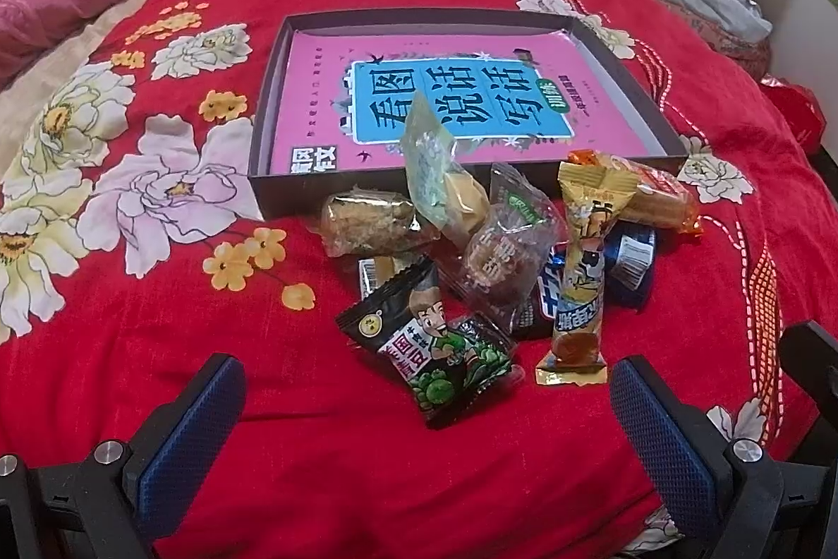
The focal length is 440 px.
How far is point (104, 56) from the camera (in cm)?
33.9
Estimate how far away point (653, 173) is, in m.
0.264
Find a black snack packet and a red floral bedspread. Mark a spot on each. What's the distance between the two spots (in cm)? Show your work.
Black snack packet: pixel (446, 365), depth ~ 18.6 cm
Red floral bedspread: pixel (121, 256), depth ~ 22.4 cm
Difference in the image plane ~ 20.7 cm
Depth difference = 22.4 - 18.6 = 3.8 cm
Distance = sqrt(difference in the image plane**2 + depth difference**2) = sqrt(20.7**2 + 3.8**2) = 21.0 cm
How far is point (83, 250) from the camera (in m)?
0.223
